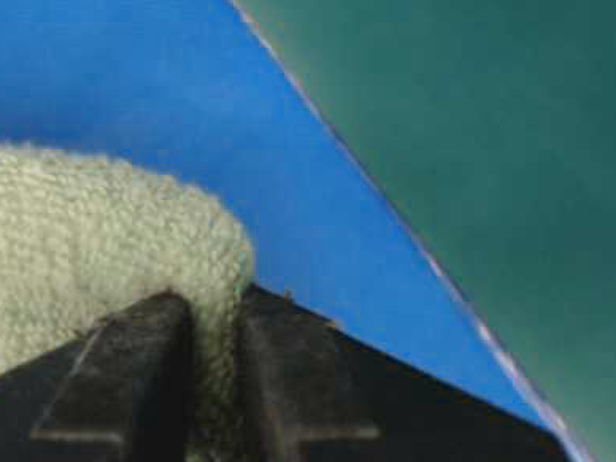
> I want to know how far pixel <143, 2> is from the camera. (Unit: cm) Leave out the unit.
27.5
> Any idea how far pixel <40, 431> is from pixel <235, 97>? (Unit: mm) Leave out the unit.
195
